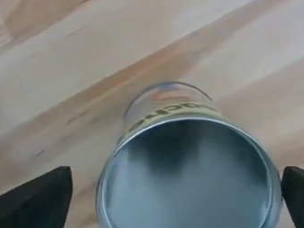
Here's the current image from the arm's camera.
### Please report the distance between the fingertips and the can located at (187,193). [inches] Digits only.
0.3

